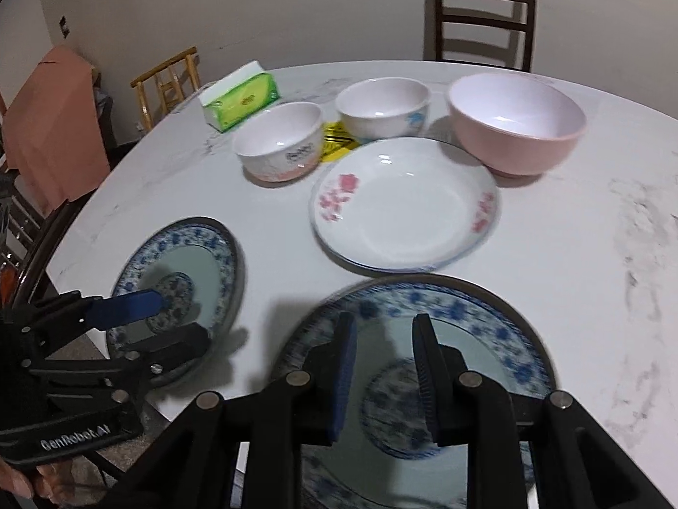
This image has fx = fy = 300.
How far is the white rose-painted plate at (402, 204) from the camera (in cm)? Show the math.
Actual span ≈ 17.1 cm
Edge pixels: (310, 204), (498, 204)
Span in pixels = 498 - 310 = 188 px
Depth = focal length * actual span / span in pixels = 300 * 17.1 / 188 = 27.3 cm
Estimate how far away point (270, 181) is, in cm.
32.6
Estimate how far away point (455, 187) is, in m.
0.293
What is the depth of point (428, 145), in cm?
31.3
